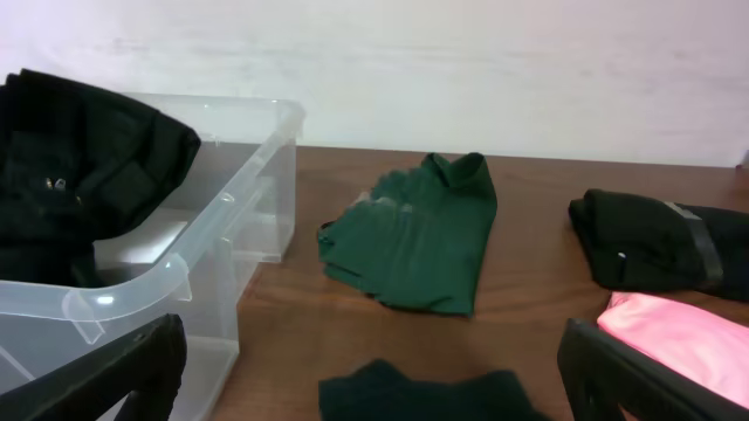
Along the direction of approach, how far does the green garment near (421, 239) lie ahead of the tips? Answer in a sentence. Looking down the gripper's axis, the fingertips are behind the green garment near (421, 239) by 9 inches.
